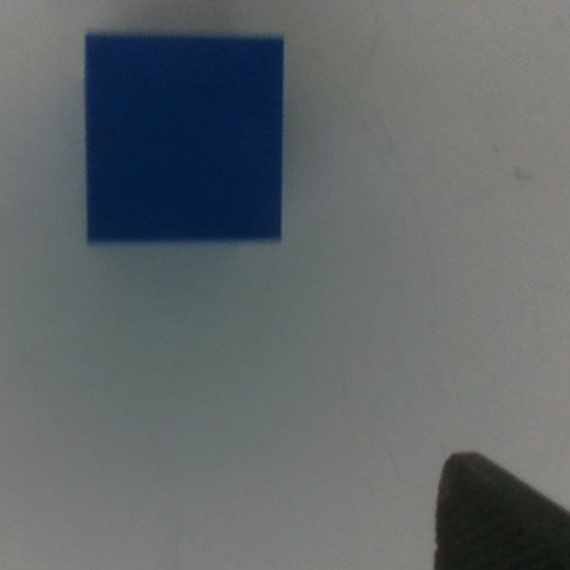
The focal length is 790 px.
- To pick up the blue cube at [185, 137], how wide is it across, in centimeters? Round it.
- 5 centimeters
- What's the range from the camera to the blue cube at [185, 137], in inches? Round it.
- 8 inches
